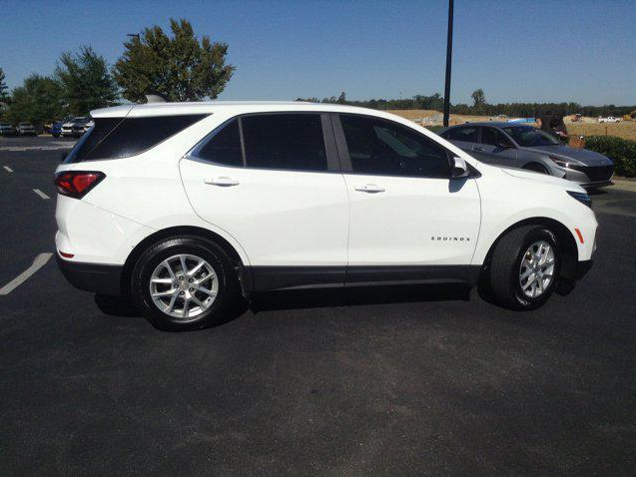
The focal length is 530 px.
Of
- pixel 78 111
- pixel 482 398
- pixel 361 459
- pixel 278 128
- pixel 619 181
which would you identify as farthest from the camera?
pixel 78 111

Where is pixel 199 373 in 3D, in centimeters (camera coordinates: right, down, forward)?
(-79, 90, 354)

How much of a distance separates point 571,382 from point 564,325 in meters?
1.11

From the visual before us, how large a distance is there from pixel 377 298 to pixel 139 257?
221cm

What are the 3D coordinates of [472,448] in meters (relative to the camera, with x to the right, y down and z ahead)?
(0.79, 1.07, 2.72)

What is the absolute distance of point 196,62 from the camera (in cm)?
4329

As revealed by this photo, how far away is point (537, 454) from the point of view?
8.79 ft

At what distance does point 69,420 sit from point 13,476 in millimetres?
486

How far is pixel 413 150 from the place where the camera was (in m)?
4.51

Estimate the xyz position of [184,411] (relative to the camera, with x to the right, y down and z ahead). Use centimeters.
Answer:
(-77, 100, 307)

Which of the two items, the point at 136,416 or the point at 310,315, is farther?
the point at 310,315

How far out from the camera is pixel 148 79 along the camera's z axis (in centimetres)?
4157

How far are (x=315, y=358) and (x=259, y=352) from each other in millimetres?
419

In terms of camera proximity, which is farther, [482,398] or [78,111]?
[78,111]

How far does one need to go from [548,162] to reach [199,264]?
8995 mm

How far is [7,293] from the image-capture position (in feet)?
17.0

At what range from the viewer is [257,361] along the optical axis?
373 cm

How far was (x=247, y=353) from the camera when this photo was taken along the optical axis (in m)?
3.86

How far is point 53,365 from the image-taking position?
365 cm

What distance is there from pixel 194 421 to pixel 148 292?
141 centimetres

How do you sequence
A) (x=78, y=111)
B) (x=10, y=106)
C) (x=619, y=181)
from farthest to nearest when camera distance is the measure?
1. (x=10, y=106)
2. (x=78, y=111)
3. (x=619, y=181)

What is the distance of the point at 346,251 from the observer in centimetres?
429

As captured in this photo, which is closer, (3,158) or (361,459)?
(361,459)
